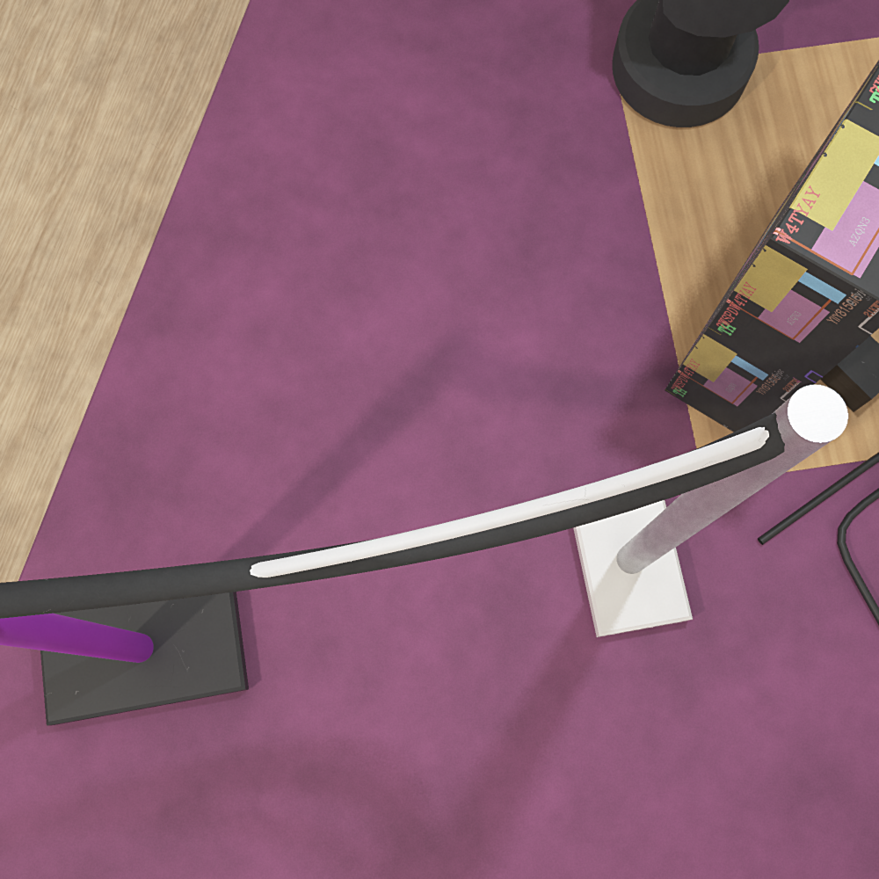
Looking through the camera, the cube near (856, 375) is about 25 inches away.
Looking through the camera, point (469, 599) is about 25 inches away.
Looking through the camera, point (43, 451) is about 59 inches away.
Looking through the camera, point (483, 485) is about 26 inches away.
